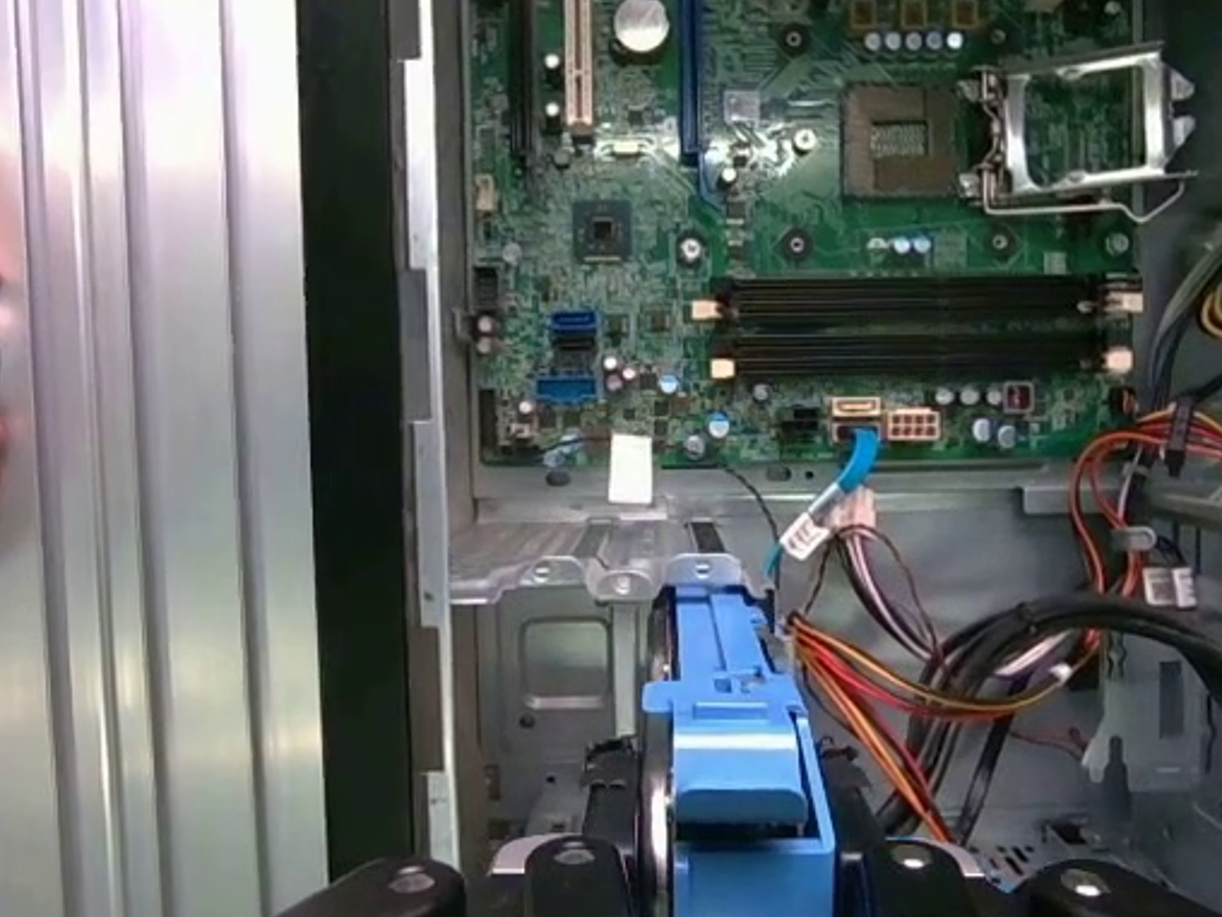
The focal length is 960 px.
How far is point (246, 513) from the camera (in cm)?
37.1
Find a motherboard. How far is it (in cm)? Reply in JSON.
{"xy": [746, 249], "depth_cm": 34.9}
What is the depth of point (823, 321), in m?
0.344
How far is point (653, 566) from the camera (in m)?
0.221
